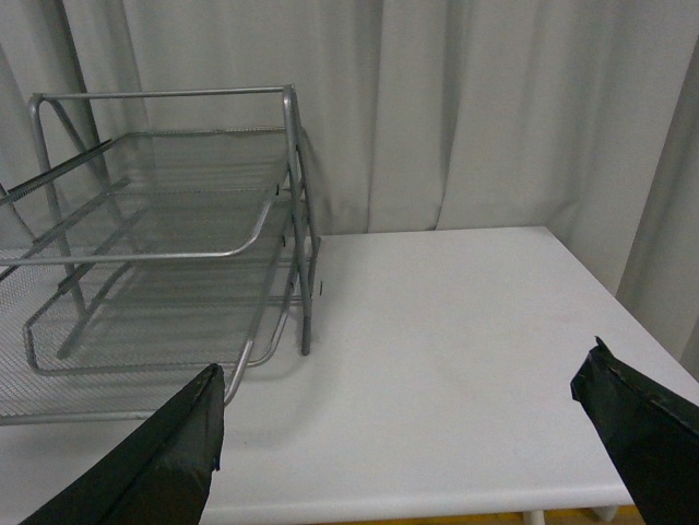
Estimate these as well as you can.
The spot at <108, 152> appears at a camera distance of 25.2 inches.
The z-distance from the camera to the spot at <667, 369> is 18.2 inches.
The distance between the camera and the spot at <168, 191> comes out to 24.5 inches.
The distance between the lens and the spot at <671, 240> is 26.5 inches.
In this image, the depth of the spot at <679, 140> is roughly 24.8 inches.
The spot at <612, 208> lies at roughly 26.1 inches from the camera.
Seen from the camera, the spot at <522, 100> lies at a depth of 24.9 inches.
